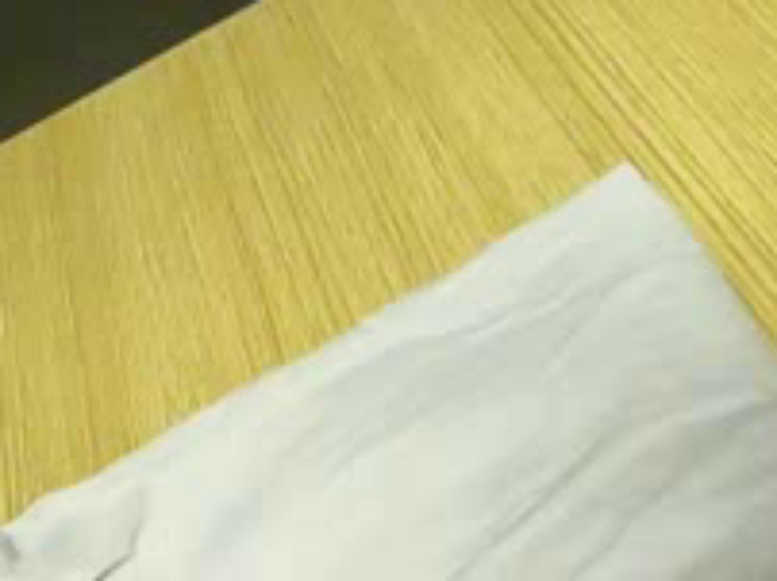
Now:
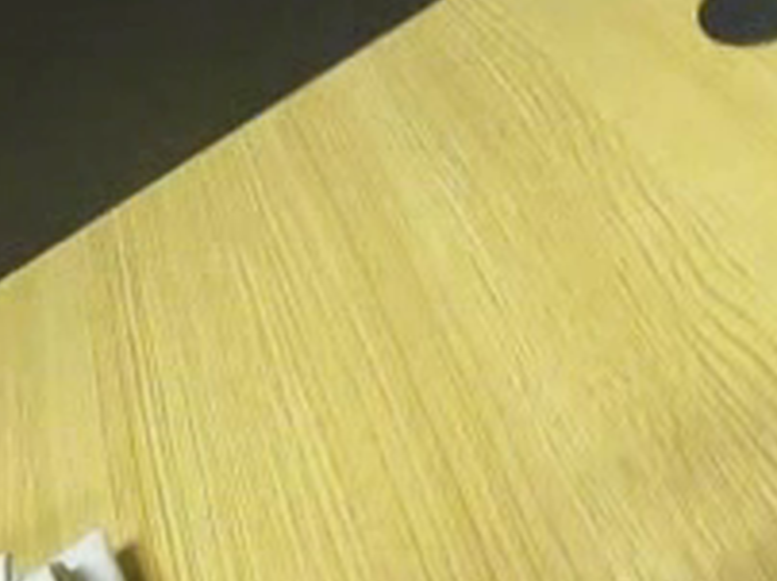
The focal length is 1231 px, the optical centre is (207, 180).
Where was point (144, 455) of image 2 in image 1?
[628, 119]
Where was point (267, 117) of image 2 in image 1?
out of view
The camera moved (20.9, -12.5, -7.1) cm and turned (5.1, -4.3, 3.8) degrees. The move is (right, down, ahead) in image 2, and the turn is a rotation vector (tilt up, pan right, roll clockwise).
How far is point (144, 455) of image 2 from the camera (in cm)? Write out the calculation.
Same point in image 1: (628, 119)
Lens distortion: too large to triangulate
Depth: about 48.6 cm
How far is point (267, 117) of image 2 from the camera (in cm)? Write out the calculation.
Same point in image 1: out of view, so can't triangulate
Depth: about 61.4 cm
